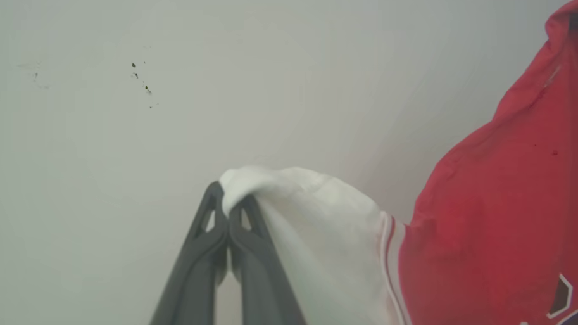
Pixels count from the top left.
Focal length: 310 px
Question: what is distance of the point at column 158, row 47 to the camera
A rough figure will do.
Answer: 33 cm.

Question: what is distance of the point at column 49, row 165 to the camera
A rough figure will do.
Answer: 30 cm.

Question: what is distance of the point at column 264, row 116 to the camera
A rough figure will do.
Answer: 38 cm.

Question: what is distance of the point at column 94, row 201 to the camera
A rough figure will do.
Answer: 32 cm.

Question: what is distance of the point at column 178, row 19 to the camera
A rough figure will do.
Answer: 33 cm.

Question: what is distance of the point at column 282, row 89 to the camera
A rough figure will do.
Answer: 39 cm.

